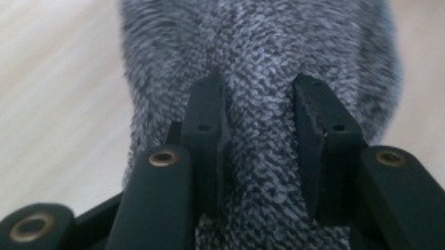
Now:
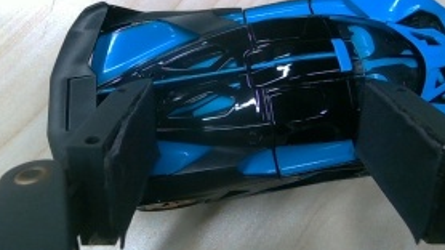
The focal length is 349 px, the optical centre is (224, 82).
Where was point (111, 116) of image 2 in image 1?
on the gripper
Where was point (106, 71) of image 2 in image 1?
out of view
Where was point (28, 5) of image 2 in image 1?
out of view
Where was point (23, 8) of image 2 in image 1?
out of view
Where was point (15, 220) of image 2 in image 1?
on the gripper
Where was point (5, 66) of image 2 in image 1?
out of view
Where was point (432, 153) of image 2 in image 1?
on the gripper
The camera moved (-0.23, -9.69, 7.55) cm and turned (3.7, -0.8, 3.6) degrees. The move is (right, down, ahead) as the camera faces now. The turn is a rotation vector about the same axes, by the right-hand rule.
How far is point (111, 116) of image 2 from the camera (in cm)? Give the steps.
Same point in image 1: it moves with the camera, so can't triangulate
Depth ≈ 7.3 cm
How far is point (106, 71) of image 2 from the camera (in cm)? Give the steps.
Same point in image 1: out of view, so can't triangulate
Depth ≈ 9.6 cm
